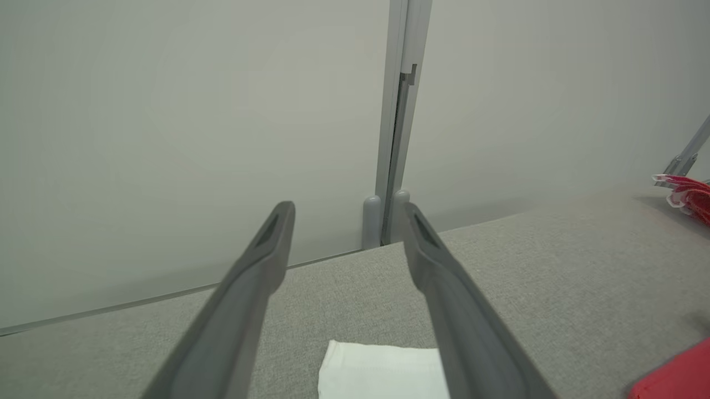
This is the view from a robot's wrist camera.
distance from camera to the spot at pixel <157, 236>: 48.4 cm
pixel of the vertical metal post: <397, 122>
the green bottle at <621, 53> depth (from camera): green bottle not visible
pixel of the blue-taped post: not visible
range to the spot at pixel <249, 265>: 7.3 cm
